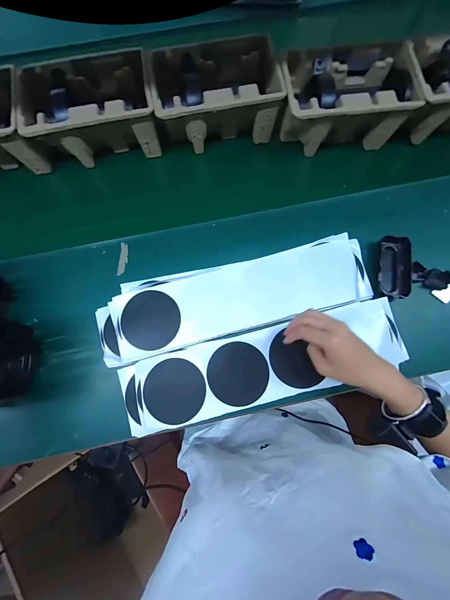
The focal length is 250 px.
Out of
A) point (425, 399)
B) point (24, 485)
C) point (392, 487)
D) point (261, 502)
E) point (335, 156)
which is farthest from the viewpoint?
point (24, 485)

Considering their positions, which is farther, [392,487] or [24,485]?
[24,485]

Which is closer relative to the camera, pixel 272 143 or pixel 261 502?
pixel 261 502

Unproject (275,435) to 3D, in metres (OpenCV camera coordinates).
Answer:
(0.077, 0.207, 0.386)

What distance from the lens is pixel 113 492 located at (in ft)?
3.02

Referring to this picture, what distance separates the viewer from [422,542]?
0.18m

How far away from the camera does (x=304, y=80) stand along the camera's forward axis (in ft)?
1.56

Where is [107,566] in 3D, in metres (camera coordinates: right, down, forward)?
(-0.358, 0.810, 0.766)

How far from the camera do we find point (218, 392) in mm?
386

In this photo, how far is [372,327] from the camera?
0.41m

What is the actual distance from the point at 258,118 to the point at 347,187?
10.57 inches

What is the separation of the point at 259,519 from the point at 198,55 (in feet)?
2.22

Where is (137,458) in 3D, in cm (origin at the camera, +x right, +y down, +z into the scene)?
(-23.3, 42.4, 67.3)

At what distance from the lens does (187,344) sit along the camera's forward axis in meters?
0.40

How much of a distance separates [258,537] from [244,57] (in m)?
0.68

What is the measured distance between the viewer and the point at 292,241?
1.958 feet

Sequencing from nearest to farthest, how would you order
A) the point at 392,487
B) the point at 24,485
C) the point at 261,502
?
the point at 392,487 → the point at 261,502 → the point at 24,485

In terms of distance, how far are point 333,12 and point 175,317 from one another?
1.01 m

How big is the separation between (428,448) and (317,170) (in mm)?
527

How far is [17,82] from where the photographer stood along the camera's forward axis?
0.43m

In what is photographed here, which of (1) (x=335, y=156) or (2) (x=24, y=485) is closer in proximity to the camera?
(1) (x=335, y=156)

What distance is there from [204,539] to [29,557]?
0.79 meters

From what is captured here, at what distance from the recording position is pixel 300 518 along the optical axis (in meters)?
0.22
